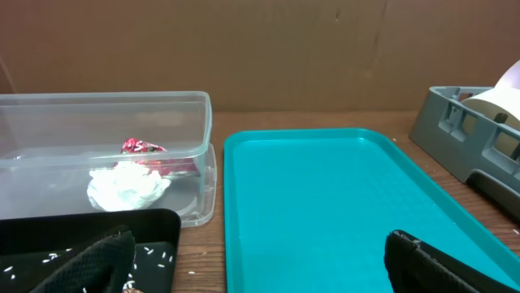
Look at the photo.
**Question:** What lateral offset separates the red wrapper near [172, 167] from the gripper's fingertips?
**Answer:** The lateral move that lines the hand up with the red wrapper near [172, 167] is 9 cm to the left.

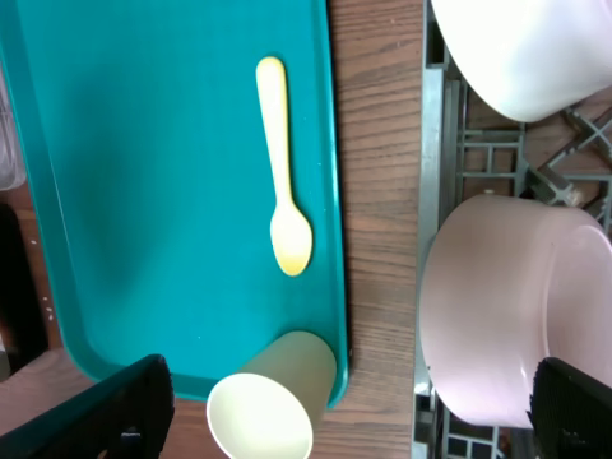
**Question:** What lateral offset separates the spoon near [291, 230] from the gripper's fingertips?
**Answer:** The lateral move that lines the hand up with the spoon near [291, 230] is 5 cm to the left.

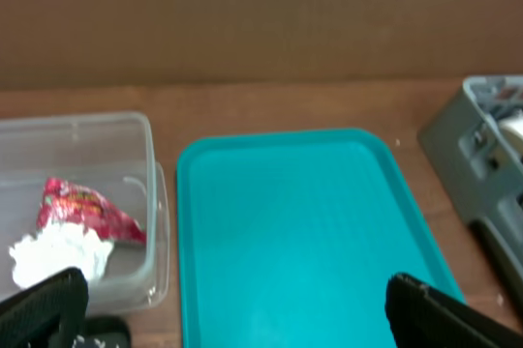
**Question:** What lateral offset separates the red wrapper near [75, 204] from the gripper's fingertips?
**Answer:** The lateral move that lines the hand up with the red wrapper near [75, 204] is 19 cm to the left.

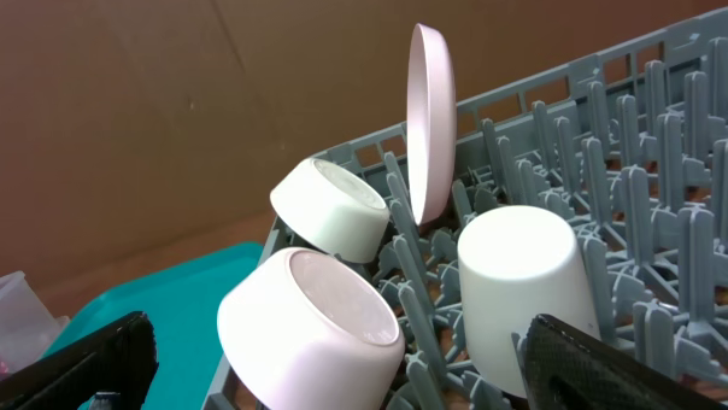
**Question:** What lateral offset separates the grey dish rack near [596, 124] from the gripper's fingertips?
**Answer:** The lateral move that lines the hand up with the grey dish rack near [596, 124] is 26 cm to the right.

